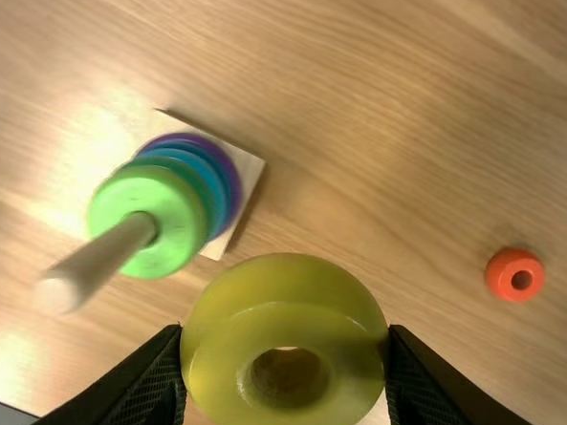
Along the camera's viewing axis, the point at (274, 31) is twenty-six centimetres out.
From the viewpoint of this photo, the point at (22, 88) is twenty-six centimetres away.
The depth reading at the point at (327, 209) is twenty-nine centimetres.
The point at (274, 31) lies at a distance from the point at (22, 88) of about eighteen centimetres.
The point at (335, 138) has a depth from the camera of twenty-eight centimetres.
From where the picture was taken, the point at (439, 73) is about twenty-seven centimetres away.
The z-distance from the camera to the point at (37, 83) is twenty-six centimetres.
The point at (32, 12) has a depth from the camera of twenty-five centimetres.
